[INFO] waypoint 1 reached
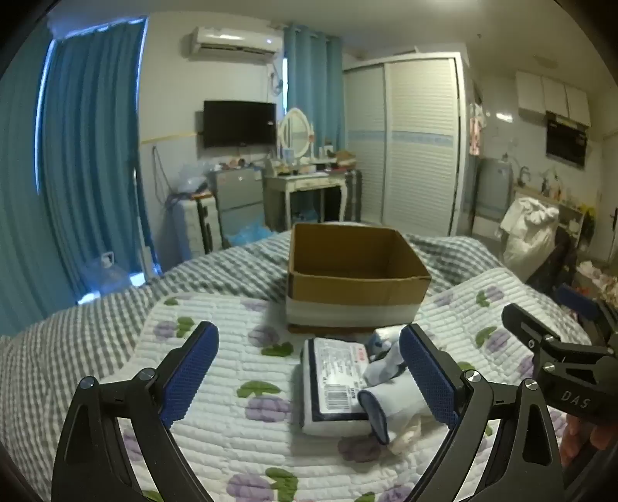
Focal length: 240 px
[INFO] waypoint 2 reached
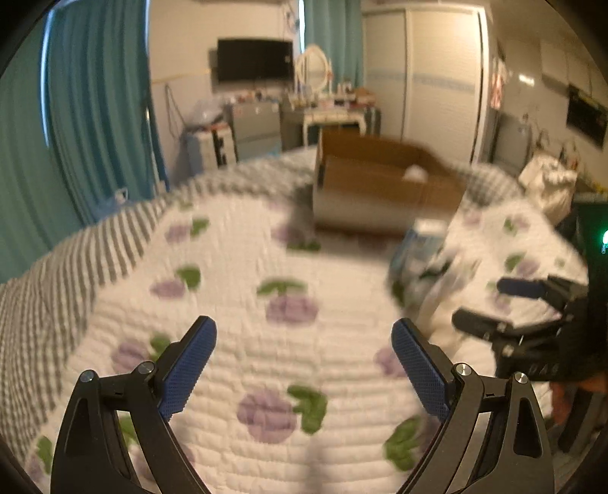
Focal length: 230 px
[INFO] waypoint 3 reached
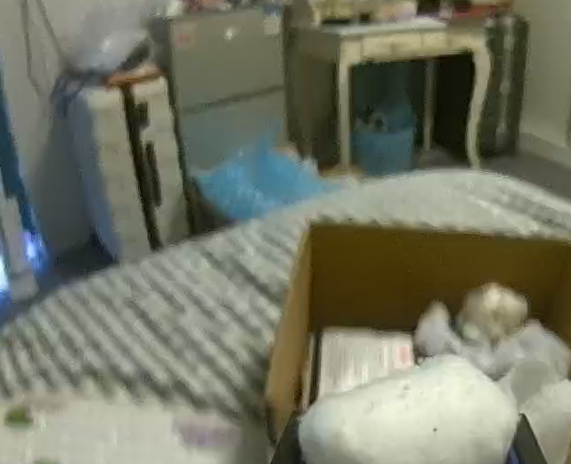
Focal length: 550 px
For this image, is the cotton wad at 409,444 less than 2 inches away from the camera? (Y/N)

N

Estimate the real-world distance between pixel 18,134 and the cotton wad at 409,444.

80 inches

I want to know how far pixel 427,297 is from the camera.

17 inches

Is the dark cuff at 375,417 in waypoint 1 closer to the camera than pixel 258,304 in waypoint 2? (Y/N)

Y

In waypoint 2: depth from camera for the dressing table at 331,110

71 inches

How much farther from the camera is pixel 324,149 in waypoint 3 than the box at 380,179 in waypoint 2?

76 inches

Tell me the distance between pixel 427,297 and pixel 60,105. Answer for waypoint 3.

70 inches

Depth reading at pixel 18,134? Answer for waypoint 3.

72 inches

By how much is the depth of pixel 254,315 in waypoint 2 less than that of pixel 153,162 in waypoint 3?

59 inches

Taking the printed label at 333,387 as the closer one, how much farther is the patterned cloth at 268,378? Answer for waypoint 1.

2 inches

